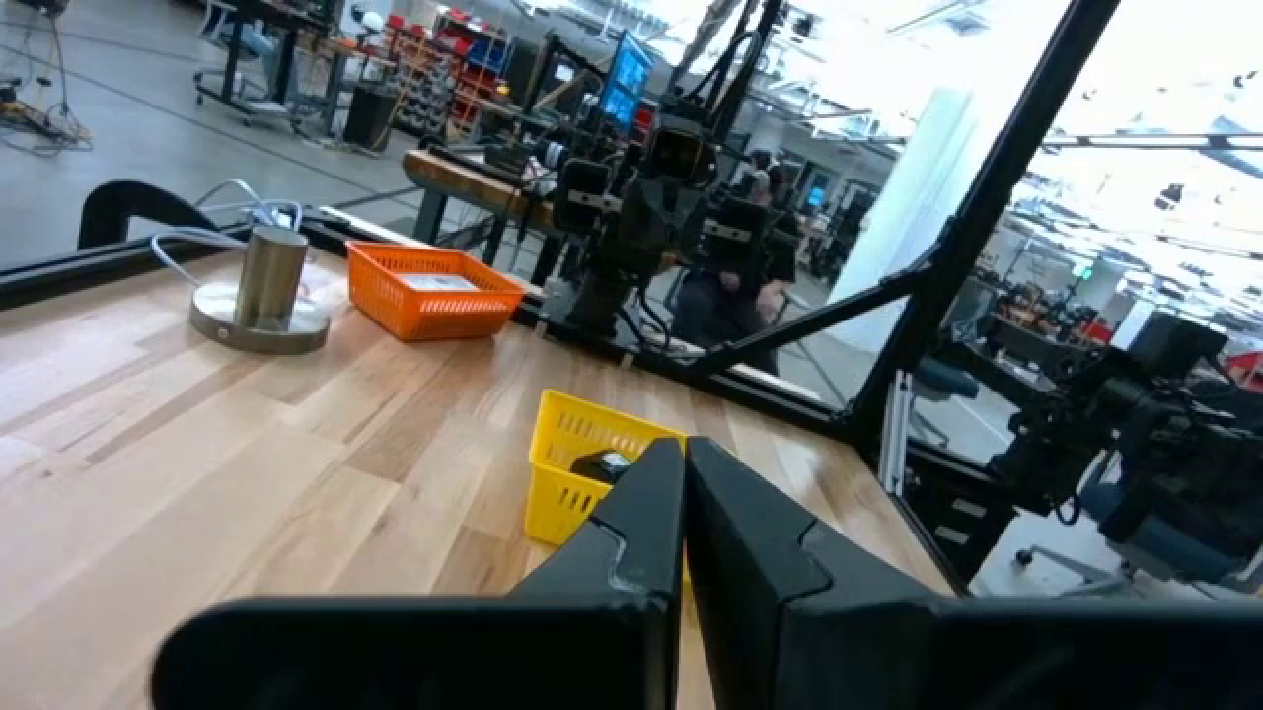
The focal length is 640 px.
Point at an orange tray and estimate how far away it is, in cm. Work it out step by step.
Position in the image: (419, 314)
Edges: (350, 288), (517, 303)
Apparent span = sqrt((517 - 350)^2 + (303 - 288)^2) = 168 px
True span ≈ 16.5 cm
Distance = focal length * true span / apparent span = 640 * 16.5 / 168 = 62.9 cm
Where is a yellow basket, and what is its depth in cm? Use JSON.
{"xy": [581, 426], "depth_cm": 49.1}
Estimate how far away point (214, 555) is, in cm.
30.0
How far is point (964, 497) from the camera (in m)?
0.860
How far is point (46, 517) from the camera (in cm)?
28.4
